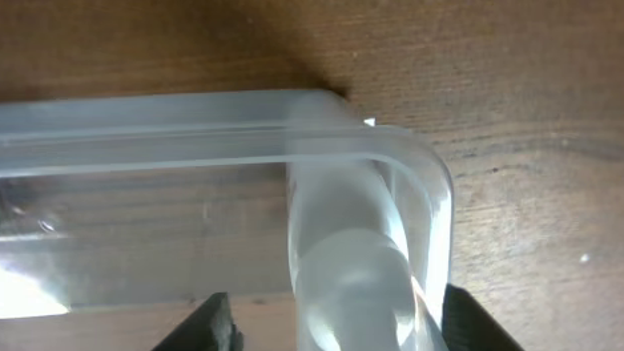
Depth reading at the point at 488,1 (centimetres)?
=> It's 18.3 centimeters away.
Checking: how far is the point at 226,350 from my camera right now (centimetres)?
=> 9.3 centimeters, roughly.
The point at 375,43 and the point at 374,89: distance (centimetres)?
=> Around 2.1 centimeters.
